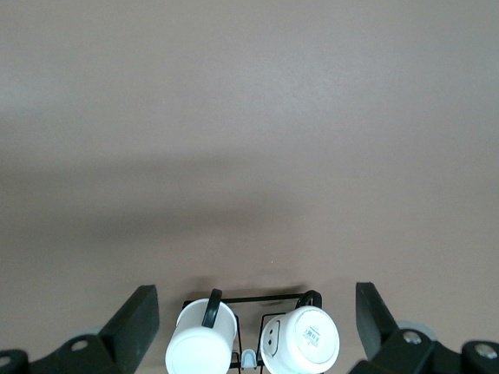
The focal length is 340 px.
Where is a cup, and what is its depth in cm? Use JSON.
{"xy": [299, 339], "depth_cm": 46.0}
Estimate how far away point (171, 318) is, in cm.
59.6
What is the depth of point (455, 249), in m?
0.622
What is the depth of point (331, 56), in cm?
54.8
